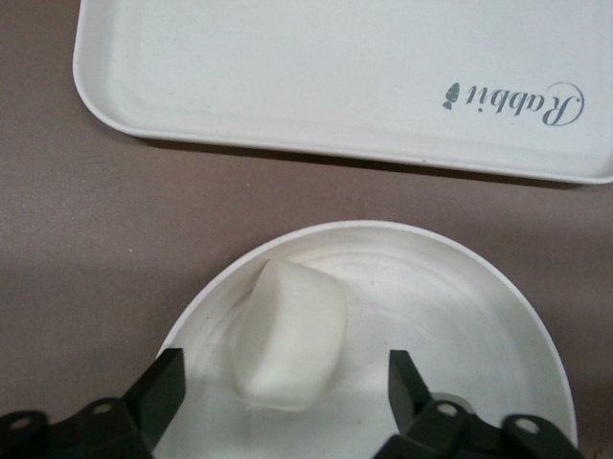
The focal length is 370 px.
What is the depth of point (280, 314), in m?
0.142
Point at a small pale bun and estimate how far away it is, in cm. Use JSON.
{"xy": [290, 336], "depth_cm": 13.9}
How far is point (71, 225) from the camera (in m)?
0.176
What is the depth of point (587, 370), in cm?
20.0
